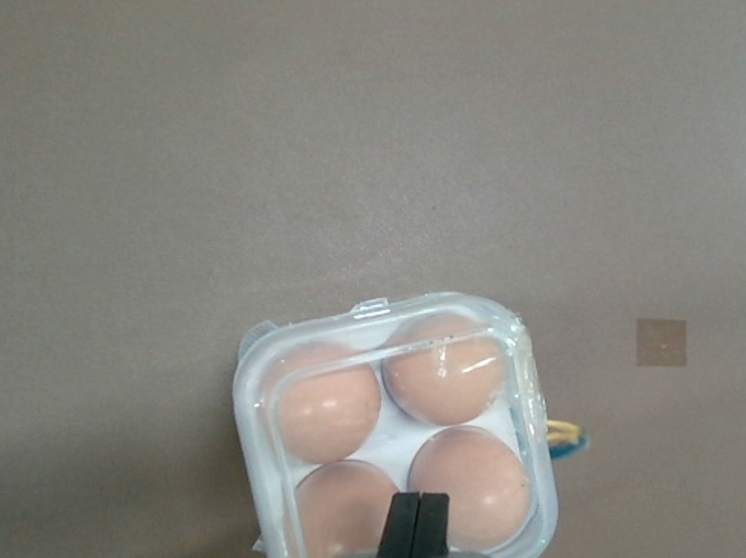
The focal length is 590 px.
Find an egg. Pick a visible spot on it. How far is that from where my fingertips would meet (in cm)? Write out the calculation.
Where the fingertips would meet: at (420, 527), depth ≈ 16.4 cm
Egg: at (463, 461), depth ≈ 20.6 cm
Forward = object depth − fingertip depth = 20.6 − 16.4 = 4.2 cm
Right of the fingertips ≈ 1.3 cm
Down from the fingertips ≈ -0.7 cm
Straight-line distance = √(forward² + right² + down²) = √(4.2² + 1.3² + (-0.7)²) = 4.5 cm
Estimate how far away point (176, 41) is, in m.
0.23
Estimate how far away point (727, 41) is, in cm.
31.9
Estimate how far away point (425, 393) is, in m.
0.20
